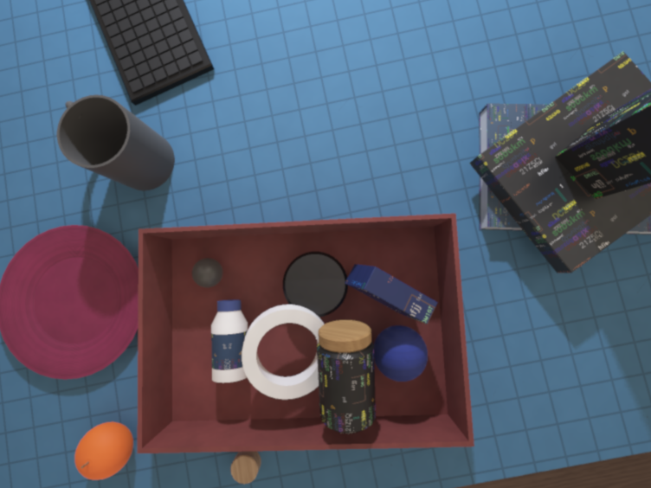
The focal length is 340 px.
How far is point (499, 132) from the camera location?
451mm

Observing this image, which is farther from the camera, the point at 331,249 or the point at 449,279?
the point at 331,249

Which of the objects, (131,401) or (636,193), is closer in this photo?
(636,193)

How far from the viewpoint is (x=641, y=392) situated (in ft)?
1.45

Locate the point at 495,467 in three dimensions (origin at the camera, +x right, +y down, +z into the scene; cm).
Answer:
(22.0, 29.1, 44.0)

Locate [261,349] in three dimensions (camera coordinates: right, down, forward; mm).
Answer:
(-88, 144, 460)

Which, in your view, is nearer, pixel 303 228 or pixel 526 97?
pixel 303 228

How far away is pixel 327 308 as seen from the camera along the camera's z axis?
427 mm

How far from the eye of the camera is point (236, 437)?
403 millimetres

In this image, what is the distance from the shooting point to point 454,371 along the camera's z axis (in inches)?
16.20

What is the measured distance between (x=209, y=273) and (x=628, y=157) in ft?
1.57

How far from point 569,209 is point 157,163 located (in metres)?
0.53

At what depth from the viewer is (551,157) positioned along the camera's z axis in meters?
0.42

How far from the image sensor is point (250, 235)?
1.557 ft

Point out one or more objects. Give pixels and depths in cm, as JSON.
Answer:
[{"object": "jar", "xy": [346, 375], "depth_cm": 34.8}, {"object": "box", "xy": [391, 292], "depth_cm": 37.3}, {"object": "cylinder", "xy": [246, 466], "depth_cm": 43.0}]

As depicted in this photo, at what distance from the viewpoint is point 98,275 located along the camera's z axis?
0.48 meters

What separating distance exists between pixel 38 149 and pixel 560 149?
0.72 meters

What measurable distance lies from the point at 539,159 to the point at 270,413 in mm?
474
